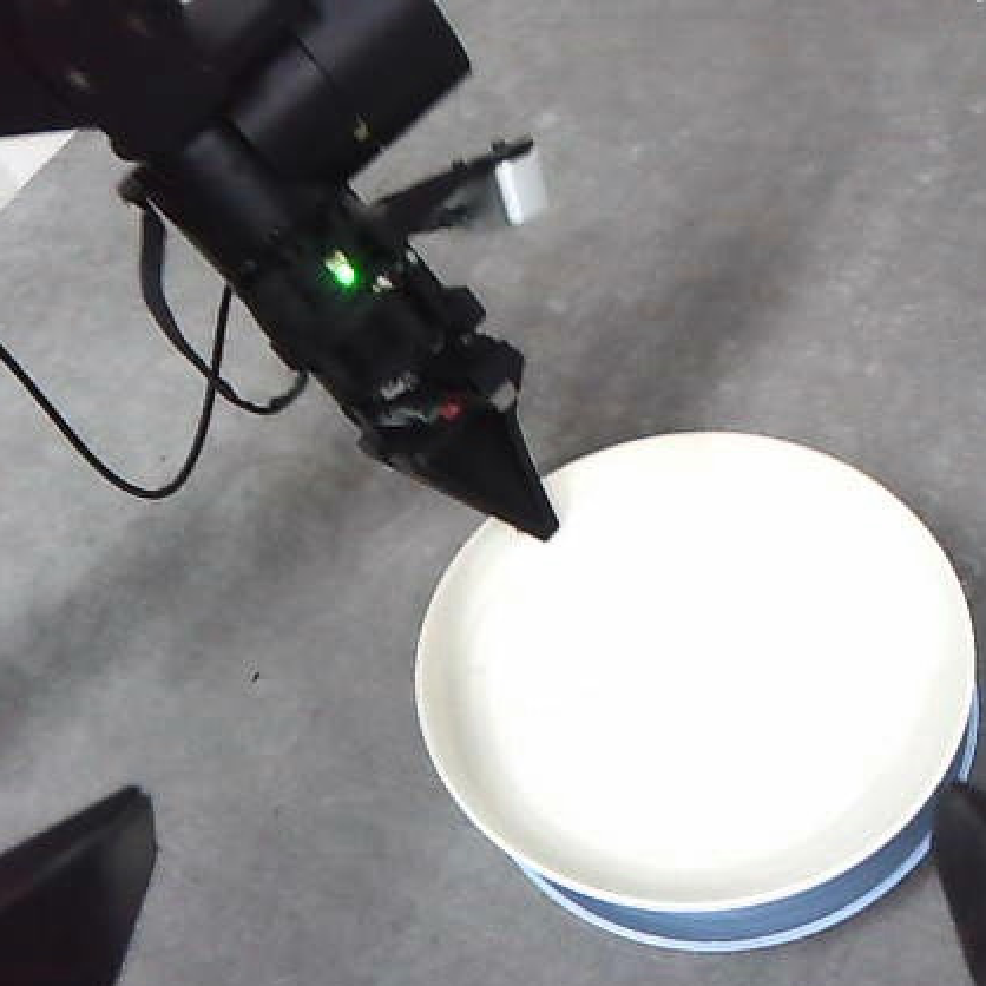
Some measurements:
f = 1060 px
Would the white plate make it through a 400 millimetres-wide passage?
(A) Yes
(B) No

A

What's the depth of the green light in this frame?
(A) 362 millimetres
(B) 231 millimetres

A

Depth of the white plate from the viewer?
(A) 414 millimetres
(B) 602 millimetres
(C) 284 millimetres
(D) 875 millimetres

A

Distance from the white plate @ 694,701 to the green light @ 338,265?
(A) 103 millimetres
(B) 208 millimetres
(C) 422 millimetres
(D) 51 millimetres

B

